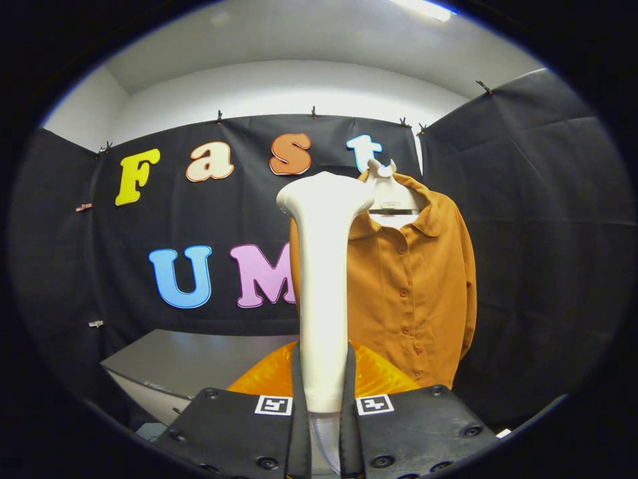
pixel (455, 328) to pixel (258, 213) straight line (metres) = 0.871
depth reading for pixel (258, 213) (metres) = 0.925
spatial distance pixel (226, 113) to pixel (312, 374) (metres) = 1.306
